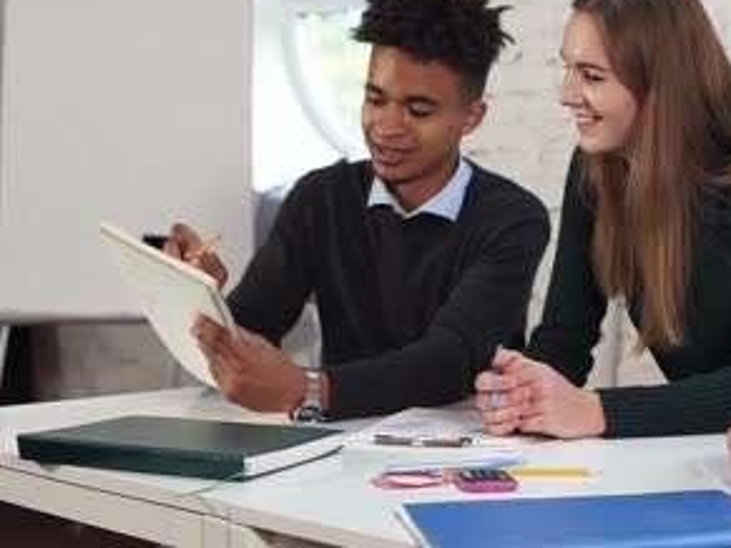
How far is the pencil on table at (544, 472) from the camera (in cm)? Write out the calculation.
Opposite edges: (506, 471), (593, 471)
Physical span ≈ 8.4 cm
Span in pixels = 593 - 506 = 87 px
Focal length ≈ 2400 px
Depth = focal length × physical span / span in pixels = 2400 × 8.4 / 87 = 231.7 cm
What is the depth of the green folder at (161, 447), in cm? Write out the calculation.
Opposite edges: (16, 437), (326, 455)
Physical span ≈ 31.1 cm
Span in pixels = √((326 - 16)² + (455 - 437)²) = 311 px
Depth = focal length × physical span / span in pixels = 2400 × 31.1 / 311 = 240.0 cm
